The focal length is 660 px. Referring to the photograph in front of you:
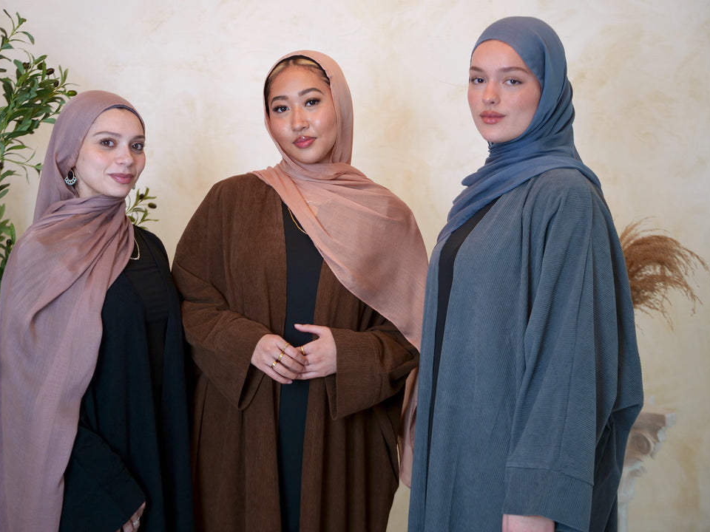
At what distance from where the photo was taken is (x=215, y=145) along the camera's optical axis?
10.2ft

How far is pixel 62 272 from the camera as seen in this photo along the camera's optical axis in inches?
64.9

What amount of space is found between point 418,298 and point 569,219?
772mm

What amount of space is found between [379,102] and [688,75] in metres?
1.34

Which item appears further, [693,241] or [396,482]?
[693,241]

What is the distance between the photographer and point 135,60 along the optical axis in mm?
2981

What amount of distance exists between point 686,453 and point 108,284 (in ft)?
8.56

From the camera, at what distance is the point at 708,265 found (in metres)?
2.90

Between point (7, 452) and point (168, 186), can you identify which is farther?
point (168, 186)

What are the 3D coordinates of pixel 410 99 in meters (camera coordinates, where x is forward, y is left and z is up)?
(3.12, -0.26, 0.78)

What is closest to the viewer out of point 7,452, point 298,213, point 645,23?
point 7,452

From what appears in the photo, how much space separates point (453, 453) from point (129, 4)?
99.1 inches

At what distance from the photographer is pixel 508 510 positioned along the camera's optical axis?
47.7 inches

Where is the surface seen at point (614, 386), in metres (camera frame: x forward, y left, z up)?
(1.22, -0.47, -0.22)

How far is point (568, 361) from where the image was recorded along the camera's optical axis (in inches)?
47.2

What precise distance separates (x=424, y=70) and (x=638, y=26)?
0.93 meters

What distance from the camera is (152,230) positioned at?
311 cm

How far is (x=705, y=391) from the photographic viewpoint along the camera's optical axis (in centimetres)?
298

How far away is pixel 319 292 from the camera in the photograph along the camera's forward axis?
1.85 m

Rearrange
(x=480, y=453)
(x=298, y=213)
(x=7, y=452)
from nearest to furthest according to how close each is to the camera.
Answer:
(x=480, y=453) < (x=7, y=452) < (x=298, y=213)

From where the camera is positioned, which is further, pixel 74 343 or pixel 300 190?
pixel 300 190

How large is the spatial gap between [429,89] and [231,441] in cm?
194

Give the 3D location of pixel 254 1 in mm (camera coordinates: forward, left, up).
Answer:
(3087, 471, 1233)
